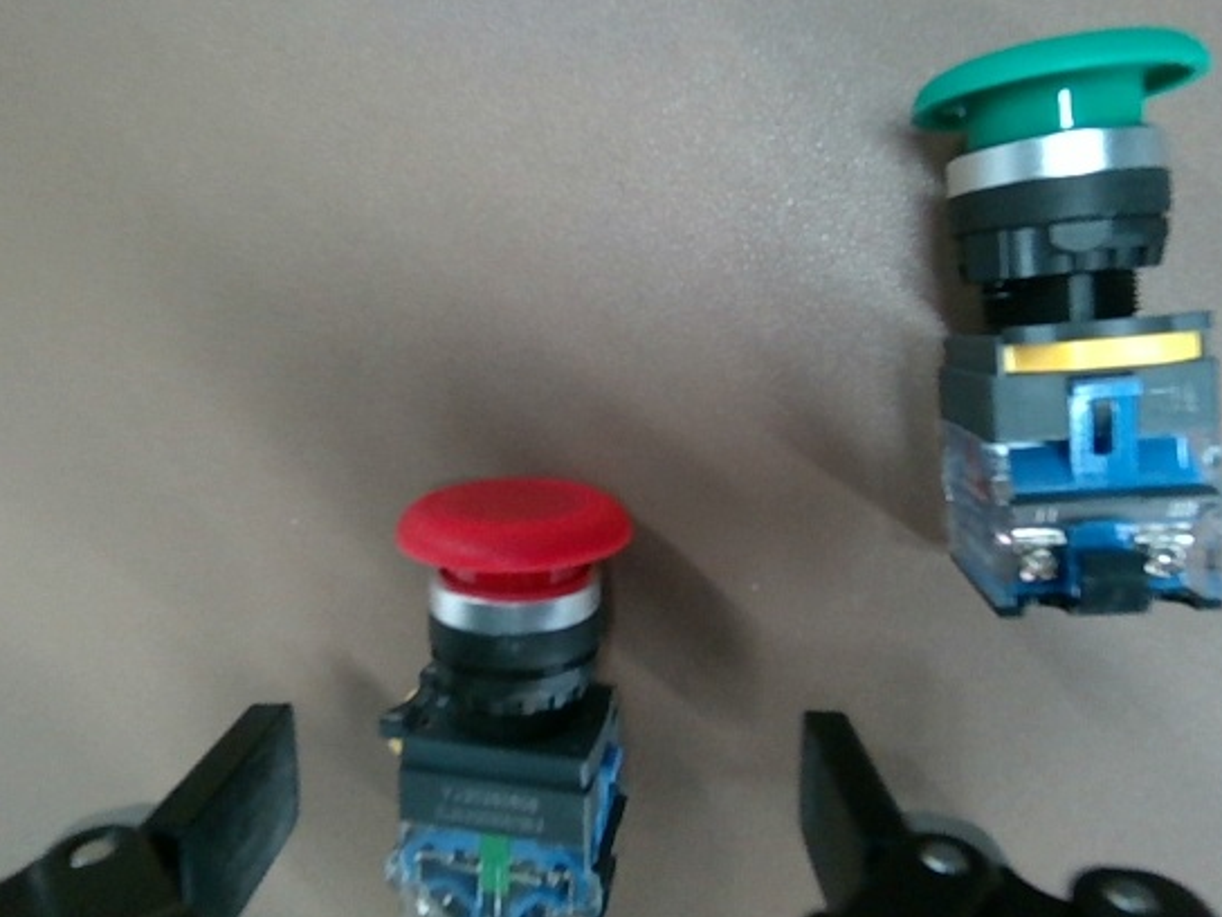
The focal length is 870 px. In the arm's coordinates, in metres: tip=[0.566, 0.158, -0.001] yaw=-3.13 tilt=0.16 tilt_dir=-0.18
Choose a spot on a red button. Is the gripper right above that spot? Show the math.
Red button: pixel (515, 538)
Where the gripper would land: (557, 733)
Offset right in the picture ≈ -0.001 m
Offset up in the picture ≈ 0.043 m
Picture right, in the arm's axes = (cos(yaw), sin(yaw)) = (cos(-3.13), sin(-3.13)) = (-1.000, -0.012)
Picture up, in the arm's axes = (-sin(yaw), cos(yaw)) = (0.012, -1.000)
Move = offset right * picture right + offset up * picture up = -0.001 * (-1.000, -0.012) + 0.043 * (0.012, -1.000) = (0.002, -0.043) m
Target = tip + move = (0.566, 0.158) + (0.002, -0.043) = (0.568, 0.115) m
Length of the move = sqrt(0.002^2 + (-0.043)^2) = 0.043 m
Lined up (within 0.02 m)? 0.043 >= 0.02, so no
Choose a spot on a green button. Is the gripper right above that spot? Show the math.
Green button: pixel (1090, 77)
Where the gripper would land: (557, 733)
Offset right in the picture ≈ 0.080 m
Offset up in the picture ≈ 0.108 m
Picture right, in the arm's axes = (cos(yaw), sin(yaw)) = (cos(-3.13), sin(-3.13)) = (-1.000, -0.012)
Picture up, in the arm's axes = (-sin(yaw), cos(yaw)) = (0.012, -1.000)
Move = offset right * picture right + offset up * picture up = 0.080 * (-1.000, -0.012) + 0.108 * (0.012, -1.000) = (-0.079, -0.109) m
Target = tip + move = (0.566, 0.158) + (-0.079, -0.109) = (0.487, 0.049) m
Length of the move = sqrt((-0.079)^2 + (-0.109)^2) = 0.135 m
Lined up (within 0.02 m)? 0.135 >= 0.02, so no
